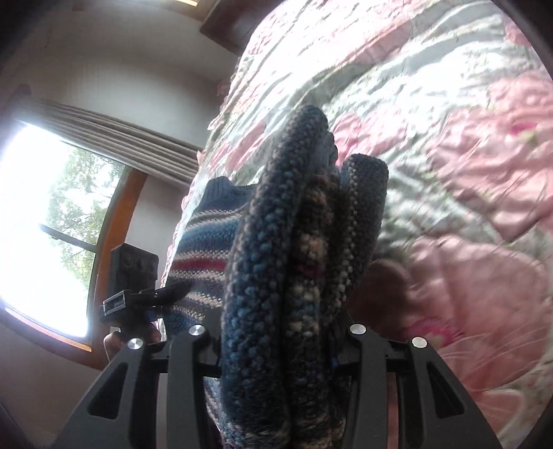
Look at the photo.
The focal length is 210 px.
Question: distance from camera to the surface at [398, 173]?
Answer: The depth is 199 mm.

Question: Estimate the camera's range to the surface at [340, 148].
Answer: Roughly 296 mm.

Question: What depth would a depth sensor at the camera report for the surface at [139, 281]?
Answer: Estimated at 223 mm.

